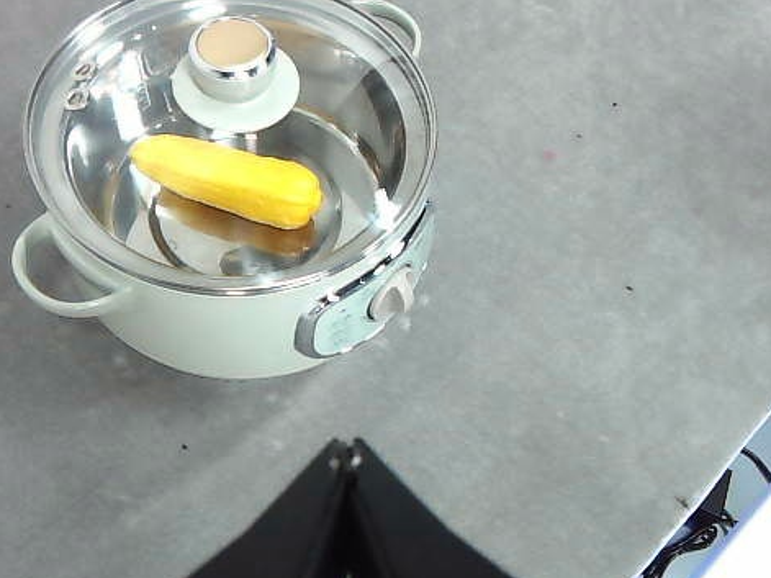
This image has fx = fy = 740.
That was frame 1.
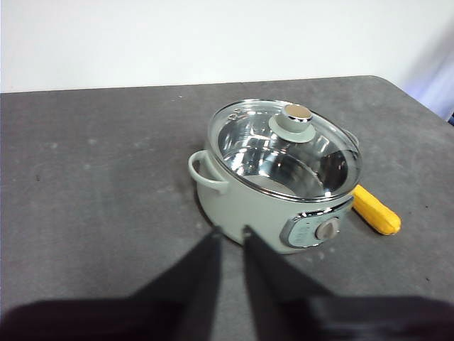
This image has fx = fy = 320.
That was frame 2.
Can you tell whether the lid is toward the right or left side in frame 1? Left.
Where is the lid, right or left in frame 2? Right.
